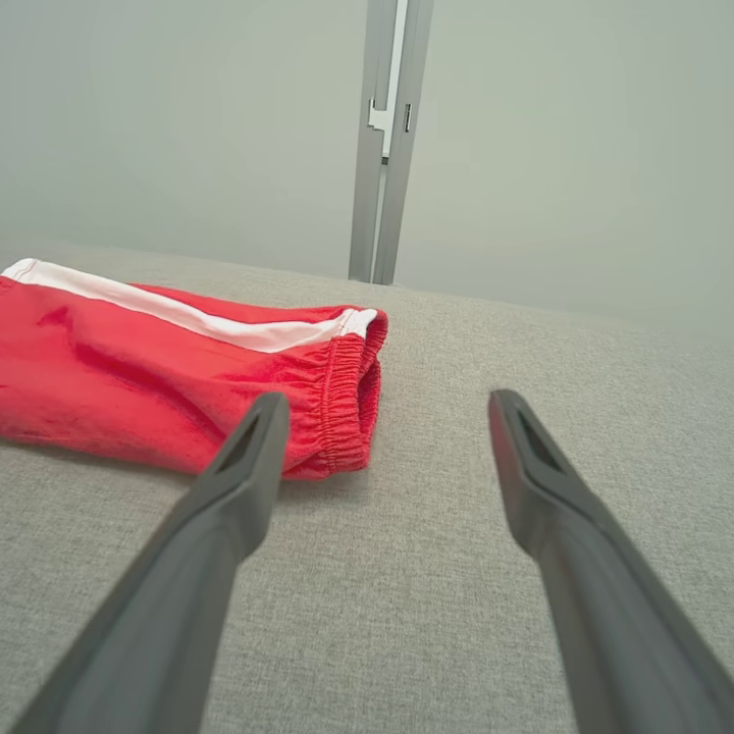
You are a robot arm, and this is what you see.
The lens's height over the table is 208mm.
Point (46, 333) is 26mm above the table.
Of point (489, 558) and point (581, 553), point (489, 558) is lower.
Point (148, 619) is 143mm above the table.
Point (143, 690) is 143mm above the table.
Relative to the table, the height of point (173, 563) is 142mm.
